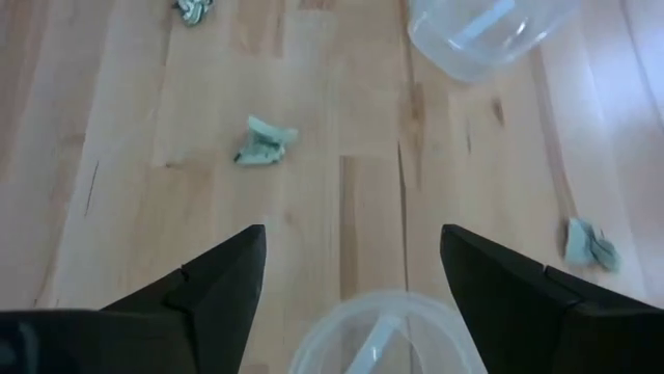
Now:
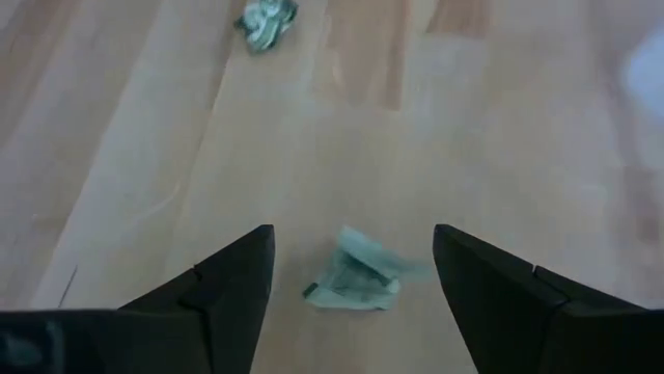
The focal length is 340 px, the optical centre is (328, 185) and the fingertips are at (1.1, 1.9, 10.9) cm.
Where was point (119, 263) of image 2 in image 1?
[124, 159]
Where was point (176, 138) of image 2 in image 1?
[146, 82]
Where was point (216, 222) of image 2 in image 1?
[179, 129]
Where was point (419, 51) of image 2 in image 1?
[294, 21]
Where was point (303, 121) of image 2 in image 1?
[225, 66]
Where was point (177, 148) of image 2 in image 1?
[147, 88]
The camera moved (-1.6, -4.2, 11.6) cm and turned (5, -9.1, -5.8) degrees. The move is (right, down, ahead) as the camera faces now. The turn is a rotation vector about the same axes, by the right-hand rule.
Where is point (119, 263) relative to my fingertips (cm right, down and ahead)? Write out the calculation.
Match in image 1: (124, 159)
Lens distortion: small
Corrected for the turn = (124, 159) rotated by (-5, 9.1, 5.8) degrees = (194, 173)
Disparity in y = 173 - 263 = -90 px
Pixels from centre = 173 - 185 = -12 px
Depth = (focal length * move down - pixels from centre * move ahead) / disparity = (340 * (-4.2) - (-12) * 11.6) / (-90) = (-1428 - (-139.2)) / (-90) = -1288.8 / (-90) = 14.3 cm
Right of the camera = (x - centre x) * depth / focal length = (119 - 328) * 14.3 / 340 = -8.8 cm
Down from the camera = (y - centre y) * depth / focal length = (263 - 185) * 14.3 / 340 = 3.3 cm
From the fingertips = (right, down, depth) - fingertips = (-8.8, 3.3, 14.3) - (1.1, 1.9, 10.9) = (-9.9, 1.4, 3.4) cm
Is that point where the fingertips would close? no
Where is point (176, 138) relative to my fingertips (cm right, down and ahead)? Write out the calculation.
Match in image 1: (146, 82)
Lens distortion: small
Corrected for the turn = (146, 82) rotated by (-5, 9.1, 5.8) degrees = (222, 106)
Disparity in x = 222 - 176 = 46 px
Pixels from centre = 222 - 328 = -106 px
Depth = (focal length * move right - pixels from centre * move ahead) / disparity = (340 * (-1.6) - (-106) * 11.6) / 46 = (-544 - (-1229.6)) / 46 = 685.6 / 46 = 14.9 cm
Right of the camera = (x - centre x) * depth / focal length = (176 - 328) * 14.9 / 340 = -6.7 cm
Down from the camera = (y - centre y) * depth / focal length = (138 - 185) * 14.9 / 340 = -2.1 cm
From the fingertips = (right, down, depth) - fingertips = (-6.7, -2.1, 14.9) - (1.1, 1.9, 10.9) = (-7.8, -4.0, 4.0) cm
Is that point where the fingertips would close? no
